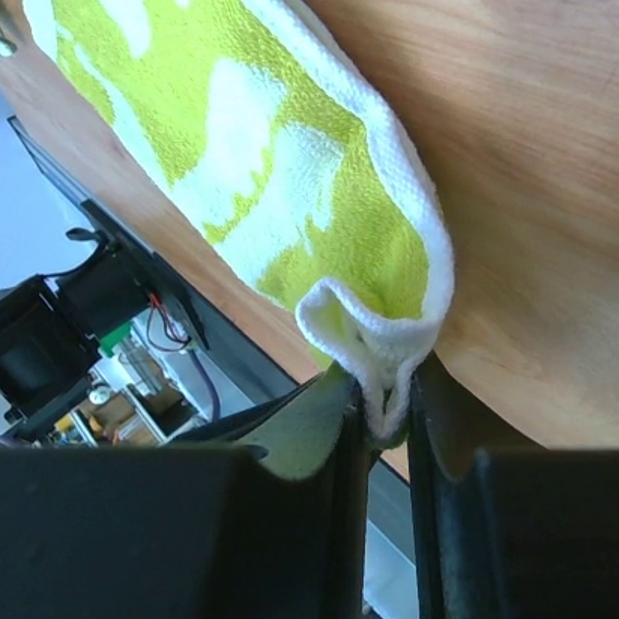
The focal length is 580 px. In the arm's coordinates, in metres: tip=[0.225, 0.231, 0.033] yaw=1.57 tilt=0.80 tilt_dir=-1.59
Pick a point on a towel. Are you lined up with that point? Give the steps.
Towel: pixel (215, 75)
Going straight down, the gripper lands at: (448, 292)
Gap right in the image ≈ -0.078 m
Gap up in the image ≈ 0.039 m
Image right, in the arm's axes = (cos(yaw), sin(yaw)) = (cos(1.57), sin(1.57)) = (0.001, 1.000)
Image up, in the arm's axes = (-sin(yaw), cos(yaw)) = (-1.000, 0.001)
Move = gap right * image right + gap up * image up = -0.078 * (0.001, 1.000) + 0.039 * (-1.000, 0.001) = (-0.039, -0.078) m
Goal = tip + move = (0.225, 0.231) + (-0.039, -0.078) = (0.186, 0.153) m
Distance to move = sqrt((-0.039)^2 + (-0.078)^2) = 0.087 m
Lined up (within 0.02 m)? 0.087 >= 0.02, so no
